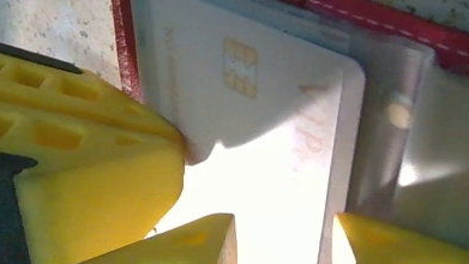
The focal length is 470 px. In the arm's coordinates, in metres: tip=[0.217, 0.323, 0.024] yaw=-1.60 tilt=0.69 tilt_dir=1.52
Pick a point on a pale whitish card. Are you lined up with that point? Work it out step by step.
Pale whitish card: at (260, 100)
Spot straight below the gripper: (307, 214)
Offset right in the picture ≈ -0.012 m
Offset up in the picture ≈ 0.024 m
Picture right, in the arm's axes = (cos(yaw), sin(yaw)) = (cos(-1.60), sin(-1.60)) = (-0.029, -1.000)
Picture up, in the arm's axes = (-sin(yaw), cos(yaw)) = (1.000, -0.029)
Move = offset right × picture right + offset up × picture up = -0.012 × (-0.029, -1.000) + 0.024 × (1.000, -0.029) = (0.024, 0.011) m
Goal = tip + move = (0.217, 0.323) + (0.024, 0.011) = (0.241, 0.334) m
Length of the move = √(0.024² + 0.011²) = 0.026 m
Lined up (within 0.02 m)? 0.026 ≥ 0.02, so no
